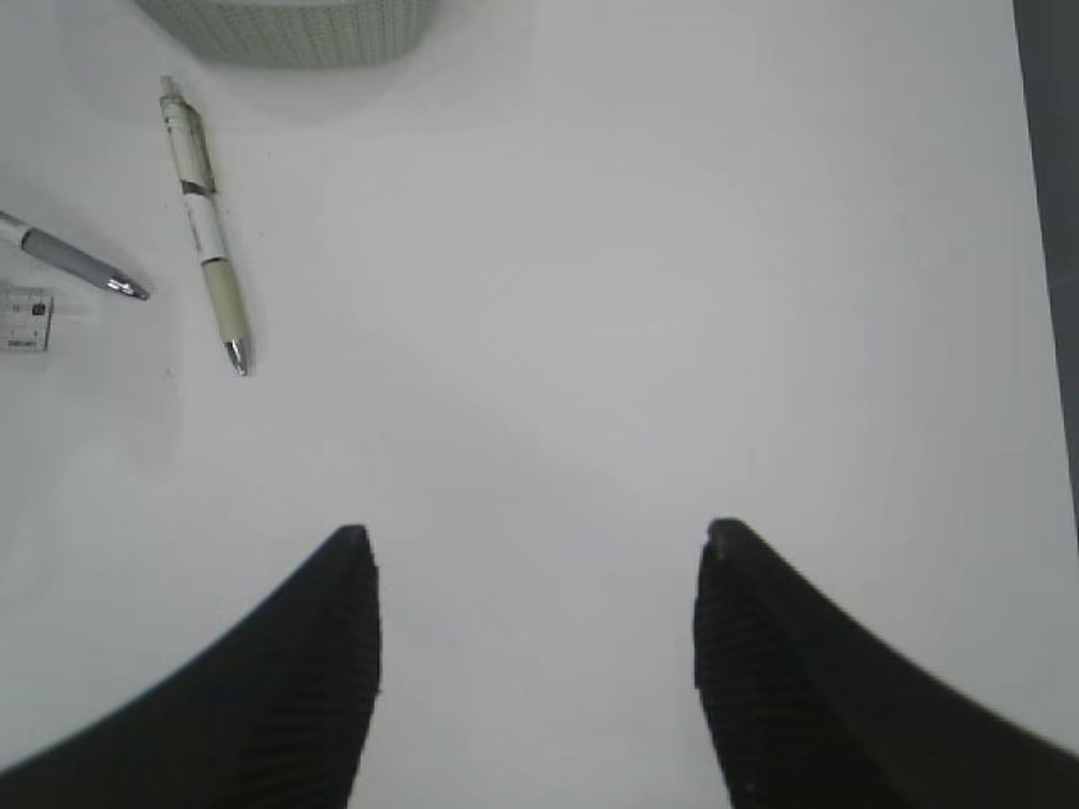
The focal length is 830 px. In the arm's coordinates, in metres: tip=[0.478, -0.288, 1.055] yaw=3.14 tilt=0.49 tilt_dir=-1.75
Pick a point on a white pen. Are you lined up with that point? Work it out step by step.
White pen: pixel (181, 117)
Where the gripper would land: (470, 459)
Offset right in the image ≈ -0.136 m
Offset up in the image ≈ 0.164 m
Image right, in the arm's axes = (cos(yaw), sin(yaw)) = (cos(3.14), sin(3.14)) = (-1.000, 0.002)
Image up, in the arm's axes = (-sin(yaw), cos(yaw)) = (-0.002, -1.000)
Move = offset right * image right + offset up * image up = -0.136 * (-1.000, 0.002) + 0.164 * (-0.002, -1.000) = (0.136, -0.164) m
Target = tip + move = (0.478, -0.288) + (0.136, -0.164) = (0.614, -0.452) m
Length of the move = sqrt(0.136^2 + (-0.164)^2) = 0.213 m
Lined up (within 0.02 m)? 0.213 >= 0.02, so no
